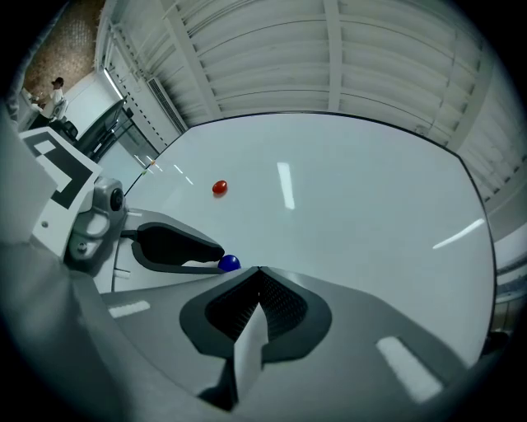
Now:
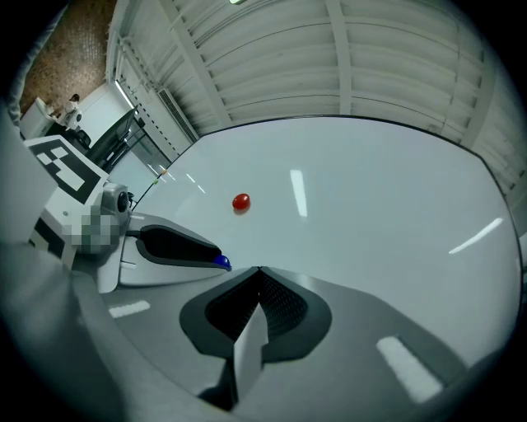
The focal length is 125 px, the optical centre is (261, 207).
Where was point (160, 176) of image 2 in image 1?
[147, 168]
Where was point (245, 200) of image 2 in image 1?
[223, 186]
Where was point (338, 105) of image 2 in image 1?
[326, 101]
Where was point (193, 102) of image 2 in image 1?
[183, 92]
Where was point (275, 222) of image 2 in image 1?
[249, 206]
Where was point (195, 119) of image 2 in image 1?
[184, 109]
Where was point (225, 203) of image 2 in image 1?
[207, 192]
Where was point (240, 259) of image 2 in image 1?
[219, 236]
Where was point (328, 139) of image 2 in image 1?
[304, 135]
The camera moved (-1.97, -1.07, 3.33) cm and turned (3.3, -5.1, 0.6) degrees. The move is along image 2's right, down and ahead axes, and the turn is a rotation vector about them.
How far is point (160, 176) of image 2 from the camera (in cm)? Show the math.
Same point in image 1: (147, 168)
Lens distortion: too large to triangulate
Estimated depth ≈ 49.4 cm
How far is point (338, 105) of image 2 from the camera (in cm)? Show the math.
Same point in image 1: (326, 101)
Lens distortion: too large to triangulate
Estimated depth ≈ 97.0 cm
